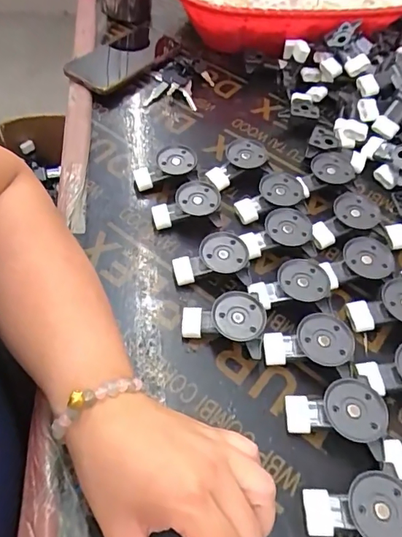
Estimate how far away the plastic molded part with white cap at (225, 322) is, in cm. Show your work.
Opposite edges: (181, 325), (266, 325)
Actual span ~ 7.1 cm
Span in the image = 266 - 181 = 85 px
Focal length ~ 450 px
Distance = focal length * actual span / span in the image = 450 * 7.1 / 85 = 37.6 cm
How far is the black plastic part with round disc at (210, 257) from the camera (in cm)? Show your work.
Opposite edges: (172, 267), (247, 248)
Actual span ~ 7.1 cm
Span in the image = sqrt((247 - 172)**2 + (267 - 248)**2) = 77 px
Distance = focal length * actual span / span in the image = 450 * 7.1 / 77 = 41.5 cm
